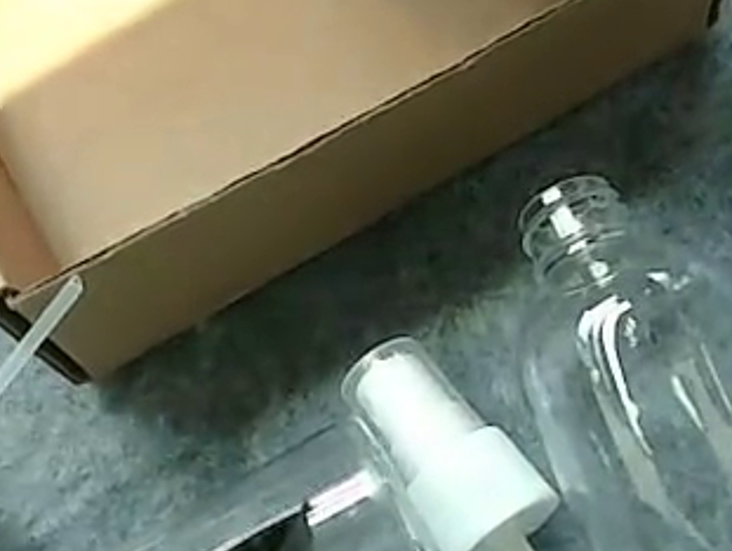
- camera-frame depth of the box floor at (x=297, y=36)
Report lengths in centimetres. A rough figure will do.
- 24 cm or so.
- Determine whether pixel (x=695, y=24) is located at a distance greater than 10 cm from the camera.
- Yes.
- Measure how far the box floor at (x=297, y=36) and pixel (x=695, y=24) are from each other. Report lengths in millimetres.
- They're about 84 mm apart.
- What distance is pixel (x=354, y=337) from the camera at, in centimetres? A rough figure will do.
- That's 21 cm.
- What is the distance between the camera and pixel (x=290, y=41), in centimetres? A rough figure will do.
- About 24 cm.
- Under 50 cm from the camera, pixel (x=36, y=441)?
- Yes.
